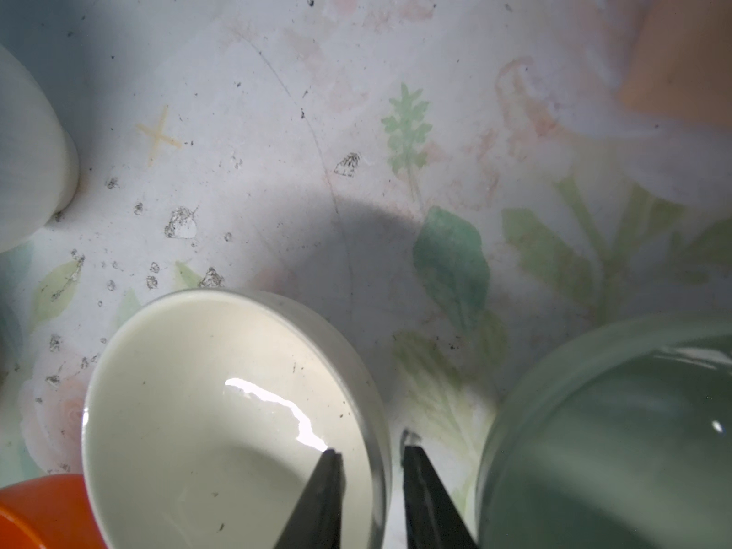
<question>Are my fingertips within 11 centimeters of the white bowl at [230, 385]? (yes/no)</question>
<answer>Yes.</answer>
